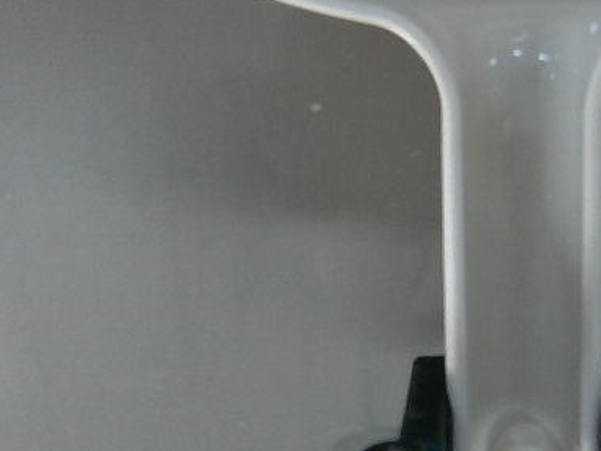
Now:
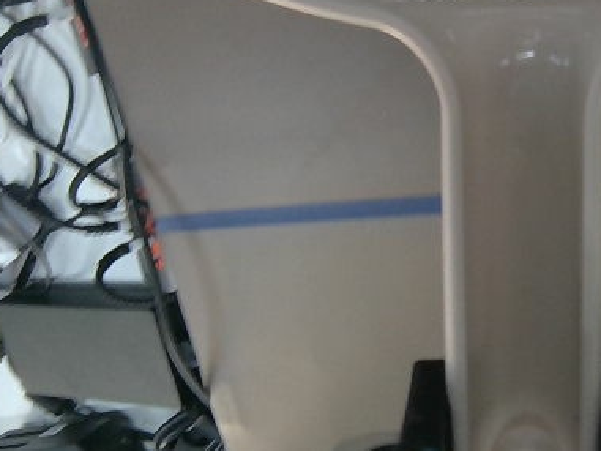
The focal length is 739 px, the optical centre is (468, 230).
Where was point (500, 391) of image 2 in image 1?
moved
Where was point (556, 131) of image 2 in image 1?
moved
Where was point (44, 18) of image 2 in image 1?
out of view
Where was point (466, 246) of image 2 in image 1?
moved
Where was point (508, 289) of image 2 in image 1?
moved
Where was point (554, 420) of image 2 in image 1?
moved
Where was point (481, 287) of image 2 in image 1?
moved
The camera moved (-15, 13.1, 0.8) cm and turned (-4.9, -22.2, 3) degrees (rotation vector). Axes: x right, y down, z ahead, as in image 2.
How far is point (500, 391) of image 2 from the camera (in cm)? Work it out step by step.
Match in image 1: it moved, so can't triangulate
Depth by eye ≈ 14.4 cm
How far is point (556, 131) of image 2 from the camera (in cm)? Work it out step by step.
Match in image 1: it moved, so can't triangulate
Depth by eye ≈ 14.1 cm
